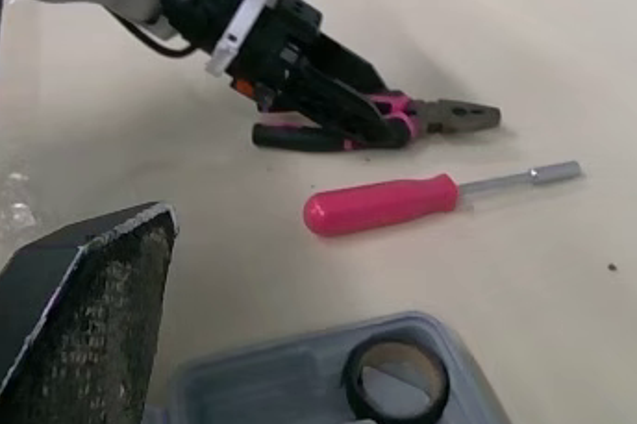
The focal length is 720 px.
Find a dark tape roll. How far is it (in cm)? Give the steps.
Pixel: (389, 347)
Opposite edges: (348, 357), (443, 410)
Size in pixels = √((443 − 348)² + (410 − 357)²) = 109 px
Actual size ≈ 4.4 cm
Distance = focal length × actual size ÷ size in pixels = 720 × 4.4 ÷ 109 = 29.1 cm
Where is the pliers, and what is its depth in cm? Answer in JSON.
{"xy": [412, 117], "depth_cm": 44.3}
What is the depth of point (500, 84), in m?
0.50
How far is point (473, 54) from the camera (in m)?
0.53
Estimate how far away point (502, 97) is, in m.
0.49
